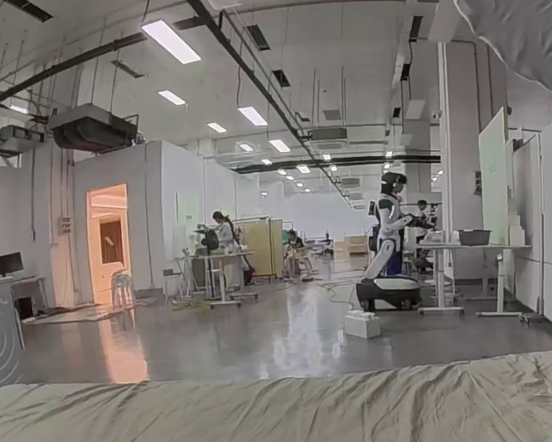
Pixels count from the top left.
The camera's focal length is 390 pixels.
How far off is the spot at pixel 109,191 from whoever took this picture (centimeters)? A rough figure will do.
764 centimeters
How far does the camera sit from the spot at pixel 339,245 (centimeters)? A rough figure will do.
709 centimeters
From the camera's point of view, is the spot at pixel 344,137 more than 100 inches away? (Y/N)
Y
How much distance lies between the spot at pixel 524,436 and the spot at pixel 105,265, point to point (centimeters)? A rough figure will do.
807 centimeters
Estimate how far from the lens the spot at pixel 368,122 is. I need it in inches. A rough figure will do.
311 inches
